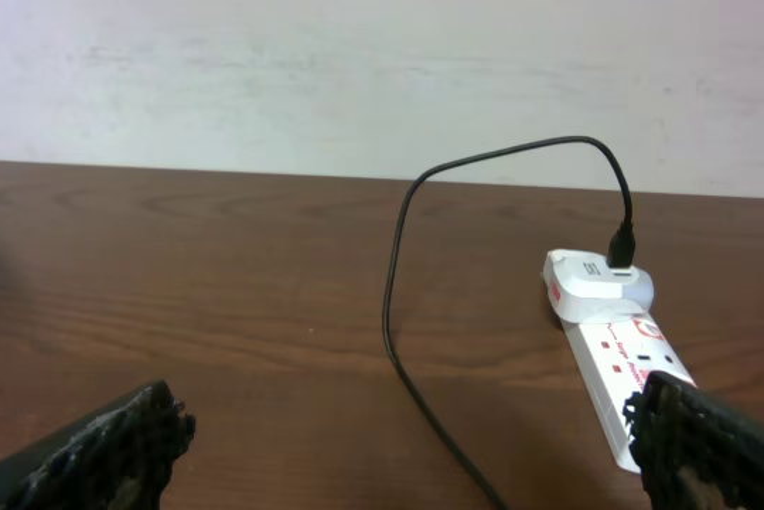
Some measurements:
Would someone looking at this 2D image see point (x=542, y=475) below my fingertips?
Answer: Yes.
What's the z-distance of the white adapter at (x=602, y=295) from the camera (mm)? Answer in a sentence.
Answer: It's about 323 mm away.
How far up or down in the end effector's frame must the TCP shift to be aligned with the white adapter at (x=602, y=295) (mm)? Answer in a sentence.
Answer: Move 91 mm down.
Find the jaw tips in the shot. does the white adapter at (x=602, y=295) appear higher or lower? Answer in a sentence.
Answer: In the shot, the white adapter at (x=602, y=295) appears higher than the jaw tips.
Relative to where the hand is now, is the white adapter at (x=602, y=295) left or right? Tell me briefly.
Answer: Hmm, right.
